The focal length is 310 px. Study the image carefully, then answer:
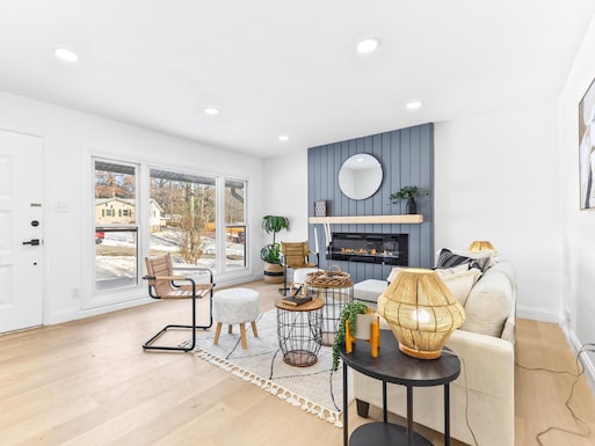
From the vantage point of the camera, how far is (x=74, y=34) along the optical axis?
200cm

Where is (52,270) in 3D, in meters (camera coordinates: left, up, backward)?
(2.68, -0.52, -3.12)

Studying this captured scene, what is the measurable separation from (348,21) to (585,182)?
2036 mm

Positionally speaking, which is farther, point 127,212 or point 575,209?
point 127,212

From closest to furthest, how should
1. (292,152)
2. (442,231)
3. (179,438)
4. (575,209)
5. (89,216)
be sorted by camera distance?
(179,438), (575,209), (89,216), (442,231), (292,152)

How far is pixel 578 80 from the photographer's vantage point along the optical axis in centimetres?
269

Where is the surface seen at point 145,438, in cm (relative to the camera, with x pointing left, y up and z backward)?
(80, -112, -153)

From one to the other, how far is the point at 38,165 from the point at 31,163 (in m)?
0.06

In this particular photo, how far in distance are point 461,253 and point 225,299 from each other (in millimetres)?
2296

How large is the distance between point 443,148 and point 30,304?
5.15 m

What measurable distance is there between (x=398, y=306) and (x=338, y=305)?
9.58 feet

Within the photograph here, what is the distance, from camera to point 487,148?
3934 millimetres

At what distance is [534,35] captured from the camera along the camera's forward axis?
232 centimetres

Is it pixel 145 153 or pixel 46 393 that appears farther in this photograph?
pixel 145 153

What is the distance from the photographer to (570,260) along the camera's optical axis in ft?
10.3

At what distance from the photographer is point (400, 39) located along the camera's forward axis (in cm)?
227

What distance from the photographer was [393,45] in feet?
7.66

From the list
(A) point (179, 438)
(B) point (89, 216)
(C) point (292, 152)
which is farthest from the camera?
(C) point (292, 152)

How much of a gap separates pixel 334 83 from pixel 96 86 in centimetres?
223

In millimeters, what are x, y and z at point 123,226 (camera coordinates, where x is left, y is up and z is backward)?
(2285, -46, -3823)

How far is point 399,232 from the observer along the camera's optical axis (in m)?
4.47

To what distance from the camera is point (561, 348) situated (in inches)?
113

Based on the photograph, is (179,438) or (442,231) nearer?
(179,438)
